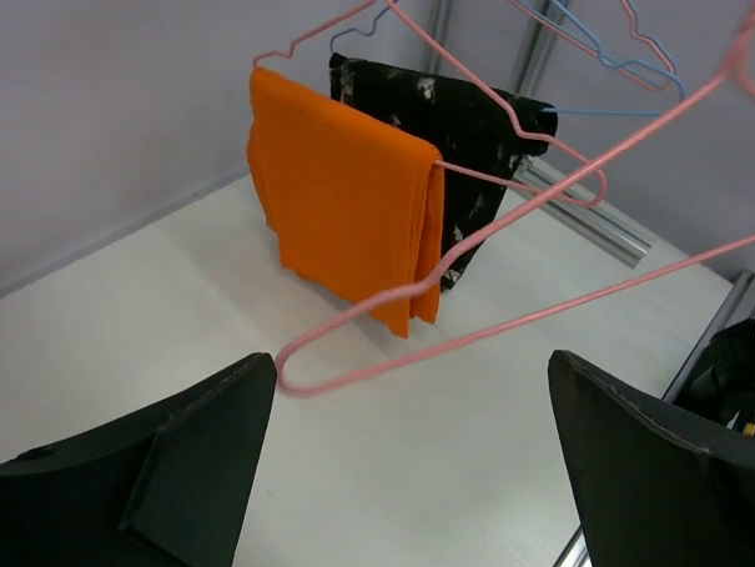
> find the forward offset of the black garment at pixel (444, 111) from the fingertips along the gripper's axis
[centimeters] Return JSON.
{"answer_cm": 41.8}
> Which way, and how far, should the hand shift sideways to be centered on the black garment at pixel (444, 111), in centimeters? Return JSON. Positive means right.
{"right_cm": 3.8}
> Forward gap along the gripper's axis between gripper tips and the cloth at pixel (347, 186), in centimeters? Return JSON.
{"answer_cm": 33.0}
